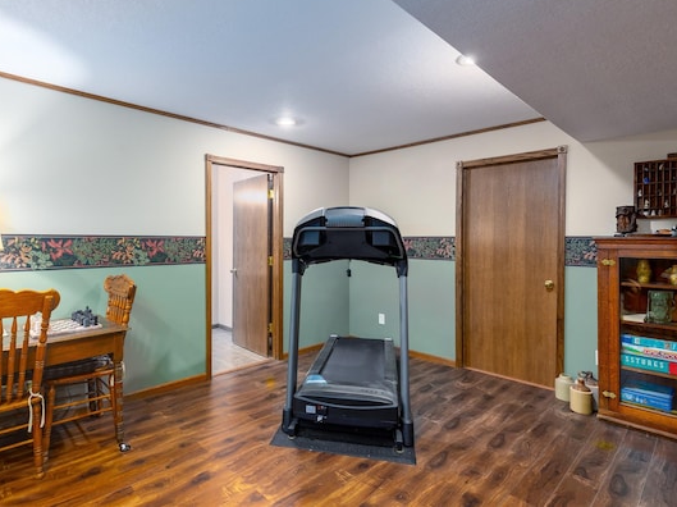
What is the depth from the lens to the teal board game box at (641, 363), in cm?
267.0
